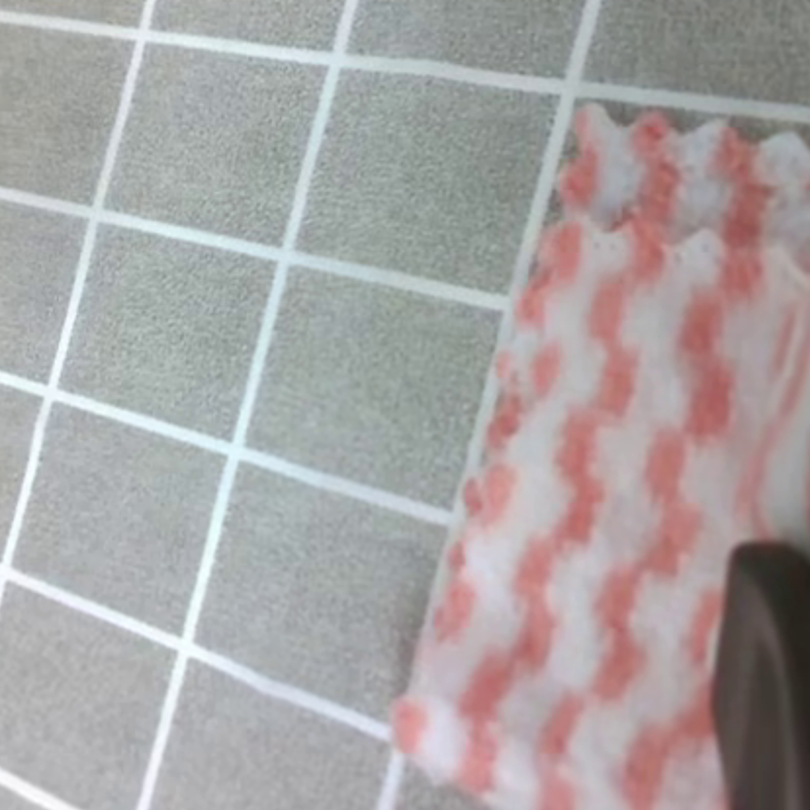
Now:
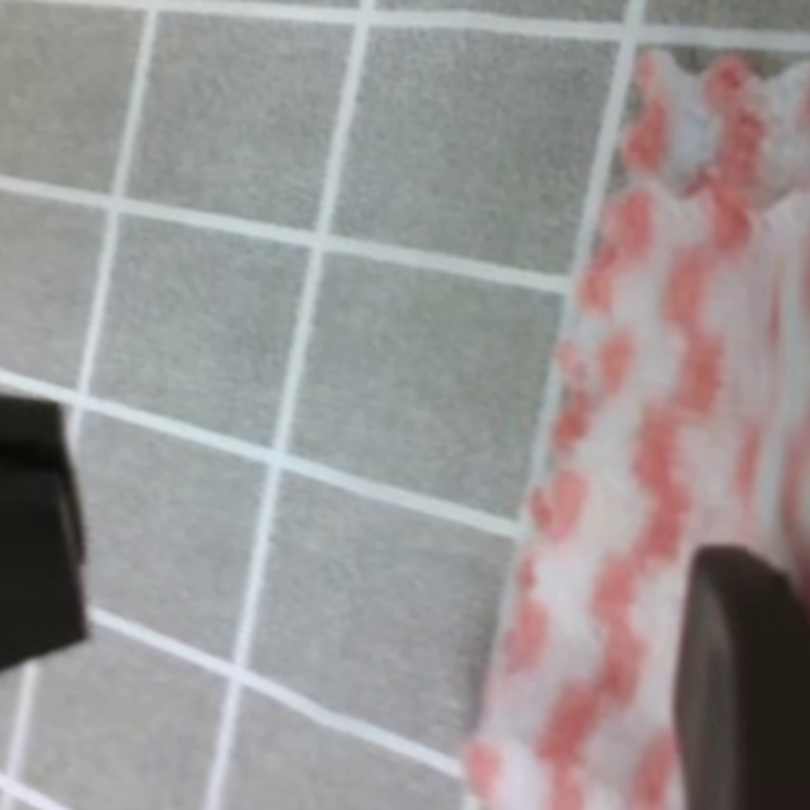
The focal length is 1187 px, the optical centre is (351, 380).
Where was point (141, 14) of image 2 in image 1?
[130, 44]
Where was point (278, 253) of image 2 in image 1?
[246, 265]
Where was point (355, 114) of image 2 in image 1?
[323, 144]
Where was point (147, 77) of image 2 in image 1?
[132, 100]
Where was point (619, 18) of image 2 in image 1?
[561, 74]
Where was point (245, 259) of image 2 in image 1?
[215, 268]
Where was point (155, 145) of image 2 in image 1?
[136, 162]
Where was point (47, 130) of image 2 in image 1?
[34, 143]
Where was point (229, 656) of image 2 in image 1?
[178, 631]
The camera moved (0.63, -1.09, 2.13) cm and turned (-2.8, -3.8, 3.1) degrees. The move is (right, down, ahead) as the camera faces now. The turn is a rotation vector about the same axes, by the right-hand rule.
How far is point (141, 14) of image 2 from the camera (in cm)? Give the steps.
Same point in image 1: (130, 44)
Lens distortion: small
Corrected for the turn = (130, 44) rotated by (2.8, 3.8, -3.1) degrees = (188, -5)
Shift in x = 188 - 141 = 47 px
Pixels from centre = 188 - 351 = -163 px
Depth = (focal length · move right - pixels from centre · move ahead) / shift = (1187 · 0.63 - (-163) · 2.13) / 47 = (747.81 - (-347.19)) / 47 = 1095 / 47 = 23.3 cm
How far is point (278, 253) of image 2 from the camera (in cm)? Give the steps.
Same point in image 1: (246, 265)
Lens distortion: small
Corrected for the turn = (246, 265) rotated by (2.8, 3.8, -3.1) degrees = (317, 210)
Shift in y = 210 - 253 = -43 px
Pixels from centre = 210 - 380 = -170 px
Depth = (focal length · move down - pixels from centre · move ahead) / shift = (1187 · (-1.09) - (-170) · 2.13) / (-43) = (-1293.83 - (-362.1)) / (-43) = -931.73 / (-43) = 21.7 cm
